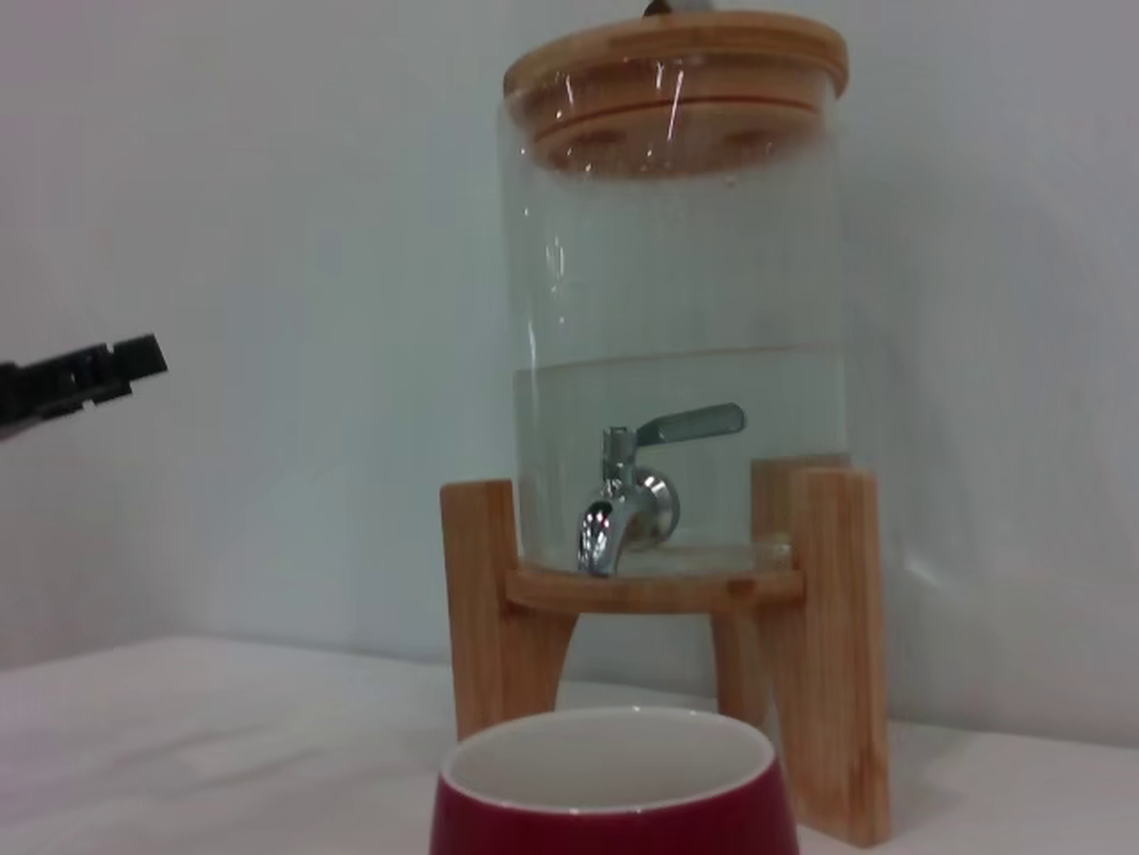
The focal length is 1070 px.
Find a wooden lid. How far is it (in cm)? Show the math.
Position in the image: (675, 81)
Edges: (504, 89), (844, 89)
Span in the image = 844 - 504 = 340 px
Real span ≈ 14.8 cm
Depth = focal length × real span / span in the image = 1070 × 14.8 / 340 = 46.6 cm
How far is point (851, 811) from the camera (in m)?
0.41
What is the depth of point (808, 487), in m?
0.42
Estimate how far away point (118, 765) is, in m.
0.58
